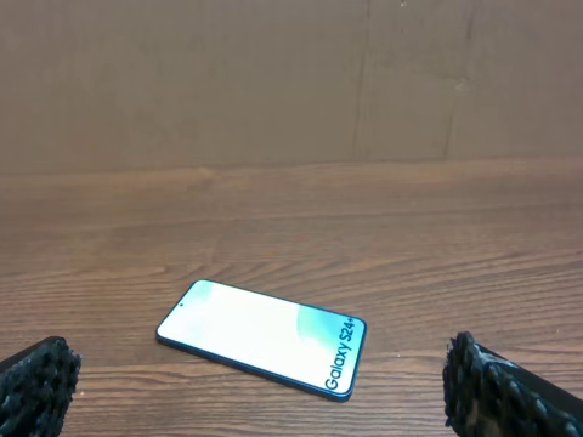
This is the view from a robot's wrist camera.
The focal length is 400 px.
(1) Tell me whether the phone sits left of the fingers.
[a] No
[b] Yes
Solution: a
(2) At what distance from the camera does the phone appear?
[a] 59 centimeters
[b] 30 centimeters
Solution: b
